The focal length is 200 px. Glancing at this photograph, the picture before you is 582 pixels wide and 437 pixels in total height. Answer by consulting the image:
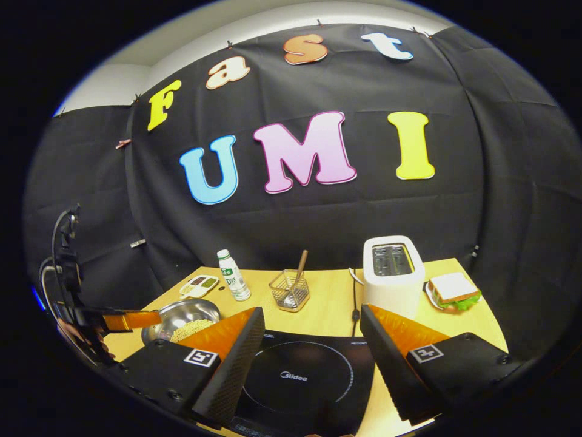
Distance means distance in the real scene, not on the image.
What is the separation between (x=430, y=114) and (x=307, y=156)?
0.581 m

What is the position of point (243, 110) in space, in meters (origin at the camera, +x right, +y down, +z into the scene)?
(-0.223, -0.542, 0.724)

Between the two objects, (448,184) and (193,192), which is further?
(193,192)

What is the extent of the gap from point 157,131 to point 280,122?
74.1 cm

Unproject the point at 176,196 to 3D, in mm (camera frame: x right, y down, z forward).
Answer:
(-618, -133, 910)

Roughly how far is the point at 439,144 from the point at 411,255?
58.8 cm

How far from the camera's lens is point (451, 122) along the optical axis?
52.3cm

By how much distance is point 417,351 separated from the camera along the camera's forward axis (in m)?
0.055

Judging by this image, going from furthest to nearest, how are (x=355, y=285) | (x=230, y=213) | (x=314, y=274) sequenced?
1. (x=230, y=213)
2. (x=314, y=274)
3. (x=355, y=285)

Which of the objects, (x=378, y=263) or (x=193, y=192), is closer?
(x=378, y=263)

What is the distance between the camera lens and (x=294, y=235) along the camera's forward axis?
0.826 metres

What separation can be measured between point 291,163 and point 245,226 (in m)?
0.373

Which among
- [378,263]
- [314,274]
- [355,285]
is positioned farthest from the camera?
[314,274]

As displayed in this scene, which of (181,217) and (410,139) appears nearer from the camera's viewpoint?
(410,139)

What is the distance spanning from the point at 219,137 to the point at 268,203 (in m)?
0.423

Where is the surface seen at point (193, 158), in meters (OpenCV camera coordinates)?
(-0.484, -0.330, 0.829)

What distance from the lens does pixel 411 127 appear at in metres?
0.580

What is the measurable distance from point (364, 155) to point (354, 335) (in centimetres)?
67.0

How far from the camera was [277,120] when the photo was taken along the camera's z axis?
27.66 inches

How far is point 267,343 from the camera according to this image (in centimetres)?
33.0

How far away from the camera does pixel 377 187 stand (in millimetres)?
687

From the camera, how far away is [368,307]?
0.412 feet

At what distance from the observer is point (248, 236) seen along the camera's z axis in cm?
87.9
